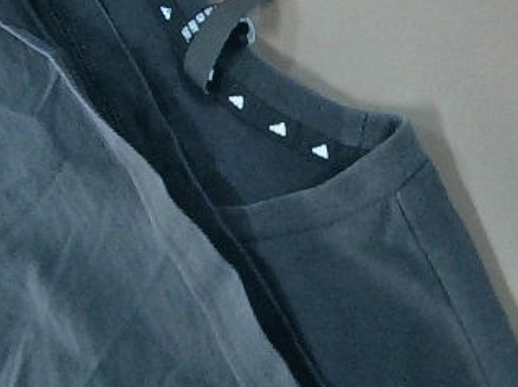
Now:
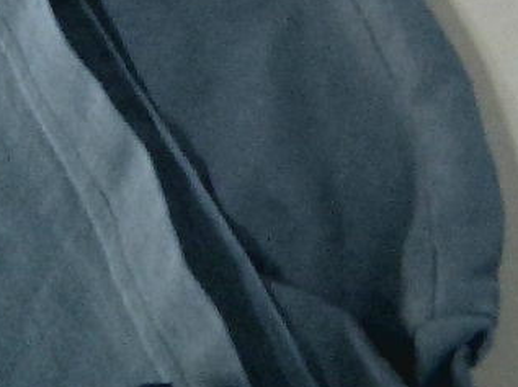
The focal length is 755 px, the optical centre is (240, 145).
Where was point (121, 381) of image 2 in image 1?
out of view
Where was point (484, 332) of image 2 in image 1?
out of view
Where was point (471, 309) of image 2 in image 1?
out of view
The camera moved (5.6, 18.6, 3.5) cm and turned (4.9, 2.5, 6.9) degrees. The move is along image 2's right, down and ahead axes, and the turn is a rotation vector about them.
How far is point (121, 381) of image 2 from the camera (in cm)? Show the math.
Match in image 1: out of view, so can't triangulate
Depth by eye: about 17.6 cm
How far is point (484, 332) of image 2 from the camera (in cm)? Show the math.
Match in image 1: out of view, so can't triangulate
Depth by eye: about 14.5 cm
